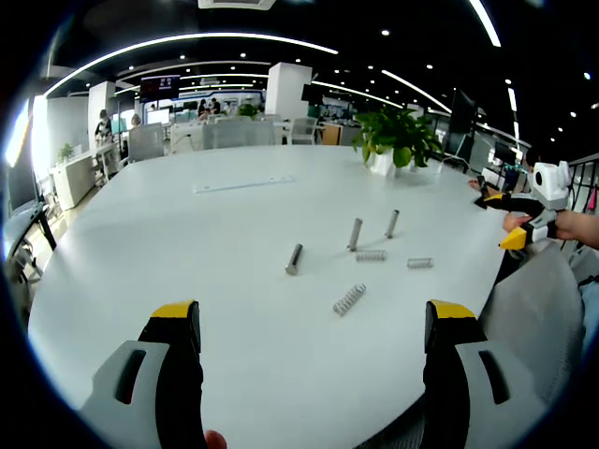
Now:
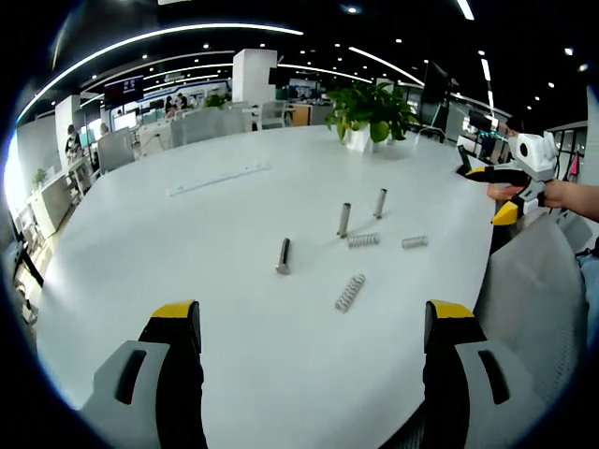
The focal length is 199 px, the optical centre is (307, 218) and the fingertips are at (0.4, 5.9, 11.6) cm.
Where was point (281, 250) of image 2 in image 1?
[292, 253]
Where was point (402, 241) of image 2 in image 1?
[408, 261]
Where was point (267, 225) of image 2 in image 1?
[283, 232]
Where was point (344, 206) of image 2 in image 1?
[356, 221]
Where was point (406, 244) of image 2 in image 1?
[412, 264]
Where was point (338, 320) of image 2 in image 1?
[337, 325]
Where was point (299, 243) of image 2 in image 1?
[310, 251]
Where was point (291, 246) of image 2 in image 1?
[302, 252]
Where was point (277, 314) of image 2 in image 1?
[280, 310]
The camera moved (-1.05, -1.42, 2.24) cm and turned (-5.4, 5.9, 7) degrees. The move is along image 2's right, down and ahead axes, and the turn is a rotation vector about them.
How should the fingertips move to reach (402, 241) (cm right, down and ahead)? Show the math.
In image 1: (408, 261)
Lens distortion: too large to triangulate
Estimated depth ≈ 29.0 cm
Right of the camera ≈ 15.2 cm
Down from the camera ≈ 3.7 cm
From the fingertips = (right, down, depth) − fingertips = (15.2, 3.7, 29.0) − (0.4, 5.9, 11.6) = (14.8, -2.2, 17.4) cm
Between the fingers? no
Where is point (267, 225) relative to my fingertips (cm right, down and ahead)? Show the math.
In image 1: (283, 232)
Lens distortion: small
Corrected for the turn = (283, 232) rotated by (5.4, -5.9, -7) degrees = (263, 217)
Parallax in y = 217 − 225 = -8 px, too small to triangulate
Estimated depth ≈ 32.7 cm
Right of the camera ≈ -6.8 cm
Down from the camera ≈ 1.2 cm
From the fingertips = (right, down, depth) − fingertips = (-6.8, 1.2, 32.7) − (0.4, 5.9, 11.6) = (-7.2, -4.7, 21.1) cm
Between the fingers? no
